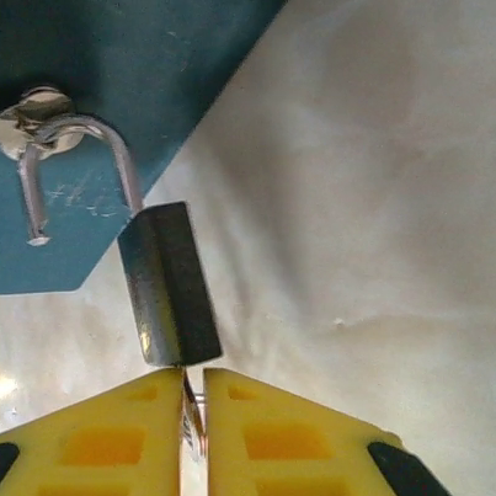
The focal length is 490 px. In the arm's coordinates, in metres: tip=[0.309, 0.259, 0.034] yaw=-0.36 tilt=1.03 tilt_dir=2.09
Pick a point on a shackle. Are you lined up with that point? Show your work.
Shackle: pixel (127, 177)
Going straight down, the gripper lands at: (279, 375)
Offset right in the picture ≈ -0.019 m
Offset up in the picture ≈ 0.044 m
Picture right, in the arm's axes = (cos(yaw), sin(yaw)) = (cos(-0.36), sin(-0.36)) = (0.936, -0.352)
Picture up, in the arm's axes = (-sin(yaw), cos(yaw)) = (0.352, 0.936)
Move = offset right * picture right + offset up * picture up = -0.019 * (0.936, -0.352) + 0.044 * (0.352, 0.936) = (-0.002, 0.048) m
Target = tip + move = (0.309, 0.259) + (-0.002, 0.048) = (0.307, 0.307) m
Distance to move = sqrt((-0.002)^2 + 0.048^2) = 0.048 m
Lined up (within 0.02 m)? 0.048 >= 0.02, so no
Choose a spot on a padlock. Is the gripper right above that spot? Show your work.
Padlock: pixel (170, 284)
Going straight down, the gripper lands at: (279, 375)
Offset right in the picture ≈ 0.006 m (measured in the arm's xy plane; from this camera angle, the point appears left of the landing spot)
Offset up in the picture ≈ 0.021 m
Picture right, in the arm's axes = (cos(yaw), sin(yaw)) = (cos(-0.36), sin(-0.36)) = (0.936, -0.352)
Picture up, in the arm's axes = (-sin(yaw), cos(yaw)) = (0.352, 0.936)
Move = offset right * picture right + offset up * picture up = 0.006 * (0.936, -0.352) + 0.021 * (0.352, 0.936) = (0.013, 0.018) m
Target = tip + move = (0.309, 0.259) + (0.013, 0.018) = (0.322, 0.277) m
Distance to move = sqrt(0.013^2 + 0.018^2) = 0.022 m
Lined up (within 0.02 m)? 0.022 >= 0.02, so no
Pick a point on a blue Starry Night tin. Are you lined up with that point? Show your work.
Blue Starry Night tin: pixel (105, 20)
Going straight down, the gripper lands at: (279, 375)
Offset right in the picture ≈ -0.006 m
Offset up in the picture ≈ 0.073 m
Picture right, in the arm's axes = (cos(yaw), sin(yaw)) = (cos(-0.36), sin(-0.36)) = (0.936, -0.352)
Picture up, in the arm's axes = (-sin(yaw), cos(yaw)) = (0.352, 0.936)
Move = offset right * picture right + offset up * picture up = -0.006 * (0.936, -0.352) + 0.073 * (0.352, 0.936) = (0.020, 0.070) m
Target = tip + move = (0.309, 0.259) + (0.020, 0.070) = (0.329, 0.329) m
Distance to move = sqrt(0.020^2 + 0.070^2) = 0.073 m
Lined up (within 0.02 m)? 0.073 >= 0.02, so no
